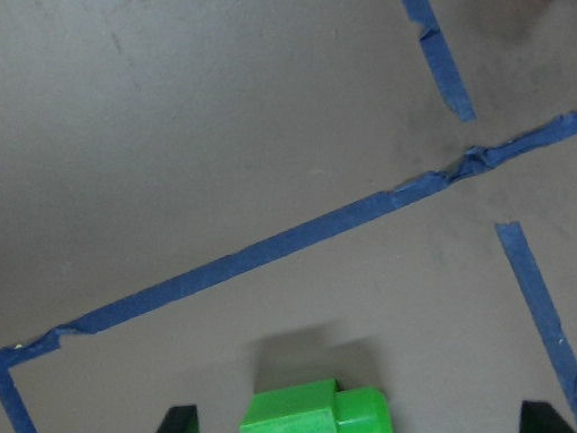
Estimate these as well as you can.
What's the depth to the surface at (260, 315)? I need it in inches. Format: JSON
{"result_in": 9.3}

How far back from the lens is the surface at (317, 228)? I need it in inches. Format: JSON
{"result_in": 9.1}

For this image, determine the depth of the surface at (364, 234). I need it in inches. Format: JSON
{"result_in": 9.0}

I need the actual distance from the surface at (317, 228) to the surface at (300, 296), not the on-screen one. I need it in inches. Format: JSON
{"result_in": 1.2}

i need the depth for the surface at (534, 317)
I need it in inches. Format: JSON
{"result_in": 8.7}

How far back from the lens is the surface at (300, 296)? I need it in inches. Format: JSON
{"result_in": 9.2}

